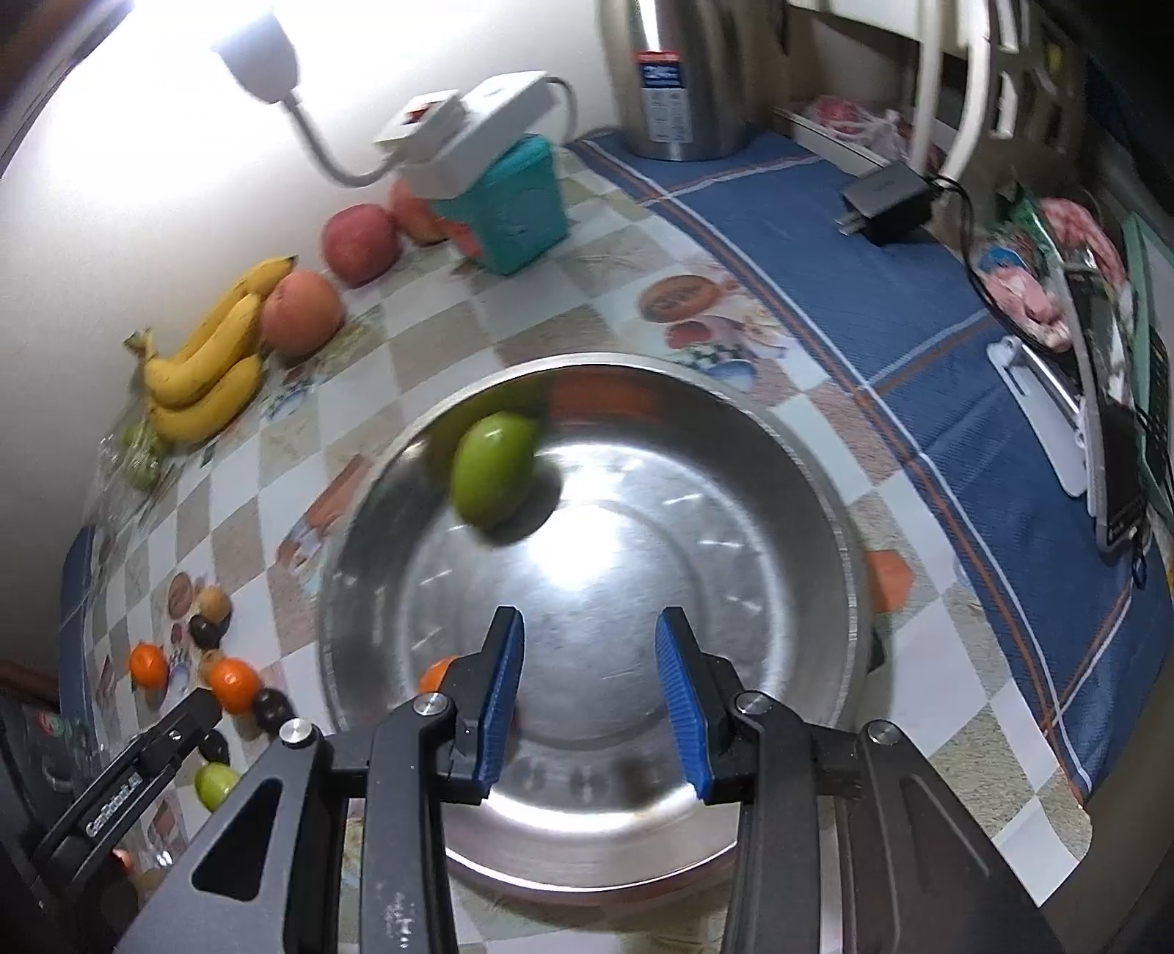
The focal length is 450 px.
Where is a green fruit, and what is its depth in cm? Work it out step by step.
Location: (495, 452)
Edges: (481, 527), (504, 411)
Span in the image = √((504 − 481)² + (527 − 411)²) = 118 px
Actual span ≈ 5.4 cm
Depth = focal length × actual span ÷ span in the image = 450 × 5.4 ÷ 118 = 20.6 cm
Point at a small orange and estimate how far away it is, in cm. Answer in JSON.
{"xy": [234, 680], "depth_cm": 18.8}
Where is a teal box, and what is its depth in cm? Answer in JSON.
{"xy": [507, 216], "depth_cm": 24.9}
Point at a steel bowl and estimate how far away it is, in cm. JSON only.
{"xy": [670, 494], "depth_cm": 20.5}
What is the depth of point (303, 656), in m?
0.21
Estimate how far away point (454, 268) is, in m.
0.31
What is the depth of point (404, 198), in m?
0.29
